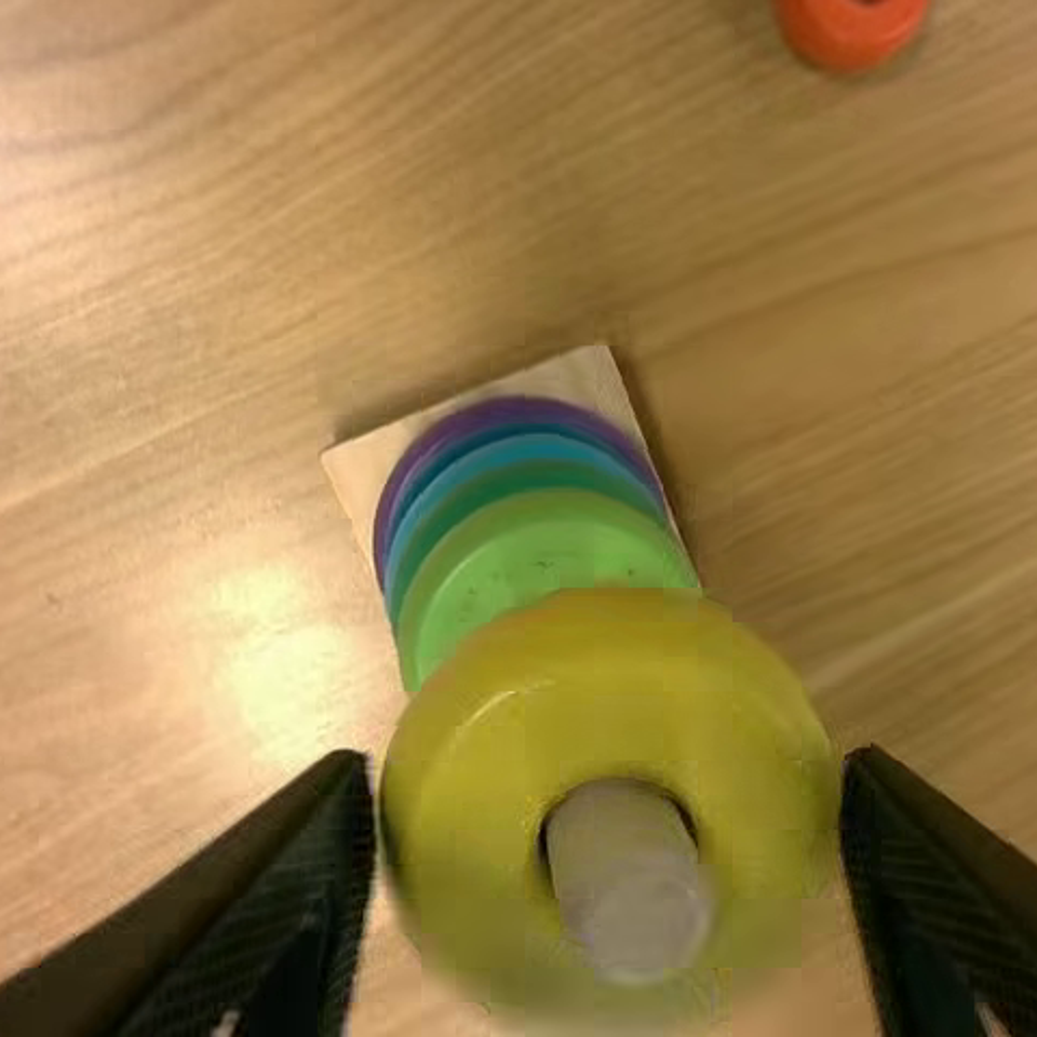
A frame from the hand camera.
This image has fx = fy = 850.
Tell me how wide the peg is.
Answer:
The peg: about 1.3cm.
